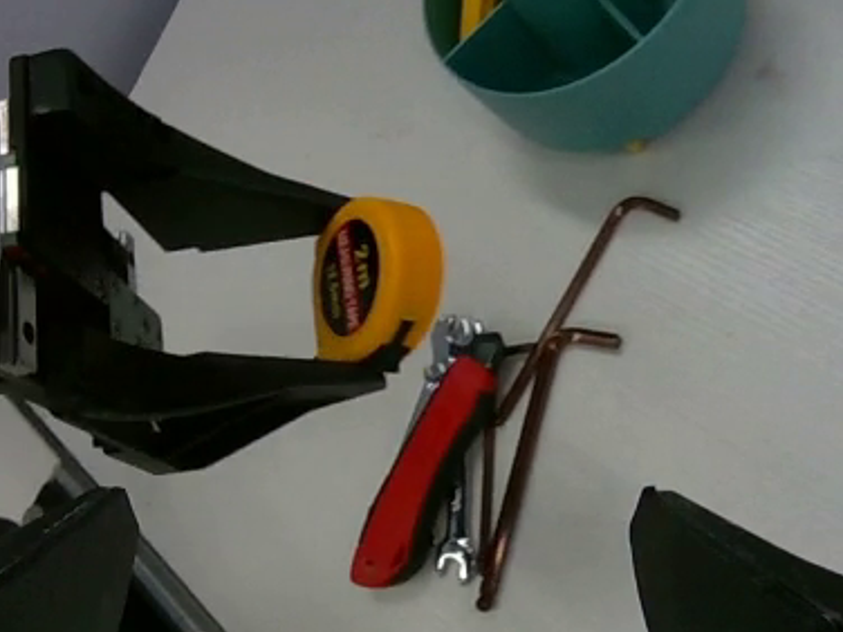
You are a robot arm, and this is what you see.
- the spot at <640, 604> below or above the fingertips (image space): below
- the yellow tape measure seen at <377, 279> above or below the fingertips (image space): above
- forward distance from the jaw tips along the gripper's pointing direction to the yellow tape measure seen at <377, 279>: 13.2 cm
